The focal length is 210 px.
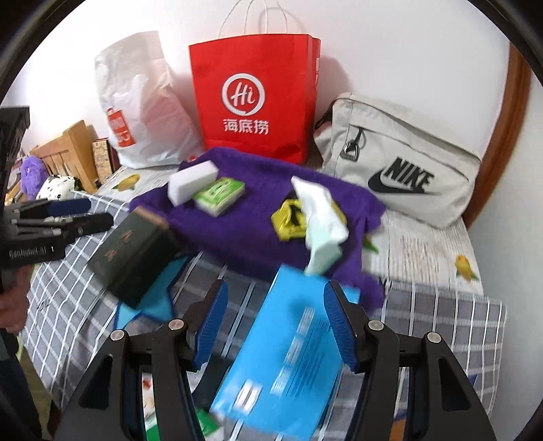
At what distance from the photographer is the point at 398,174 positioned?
0.985ft

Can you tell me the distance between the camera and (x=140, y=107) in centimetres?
28.8

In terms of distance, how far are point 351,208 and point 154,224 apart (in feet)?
0.958

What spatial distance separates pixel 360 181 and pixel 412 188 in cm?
9.7

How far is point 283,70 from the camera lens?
26.6 centimetres

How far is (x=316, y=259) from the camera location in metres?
0.222

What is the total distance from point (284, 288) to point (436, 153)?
34.6 cm

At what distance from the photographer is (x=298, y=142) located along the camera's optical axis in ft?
1.198

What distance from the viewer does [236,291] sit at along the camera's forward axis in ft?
0.812

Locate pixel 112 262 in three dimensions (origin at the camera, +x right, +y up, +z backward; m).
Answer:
(-0.199, -0.039, -0.195)

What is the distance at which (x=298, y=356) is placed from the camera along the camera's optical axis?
148 mm

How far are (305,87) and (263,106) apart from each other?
0.084 m

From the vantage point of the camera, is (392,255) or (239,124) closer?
(392,255)

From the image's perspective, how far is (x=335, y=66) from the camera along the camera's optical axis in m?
0.330

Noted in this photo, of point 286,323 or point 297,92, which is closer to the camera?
point 286,323

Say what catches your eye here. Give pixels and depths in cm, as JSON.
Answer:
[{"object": "blue box", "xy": [288, 356], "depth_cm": 14.8}, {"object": "purple towel", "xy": [244, 231], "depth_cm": 30.2}, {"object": "green tissue pack", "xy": [220, 195], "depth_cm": 31.9}, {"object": "white sponge", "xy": [191, 181], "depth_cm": 30.3}, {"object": "grey Nike pouch", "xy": [397, 159], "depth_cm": 29.3}, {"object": "white sock", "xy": [320, 217], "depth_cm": 22.7}]

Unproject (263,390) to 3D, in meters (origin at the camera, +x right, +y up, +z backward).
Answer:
(-0.010, -0.126, -0.129)

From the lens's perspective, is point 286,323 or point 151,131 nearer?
point 286,323
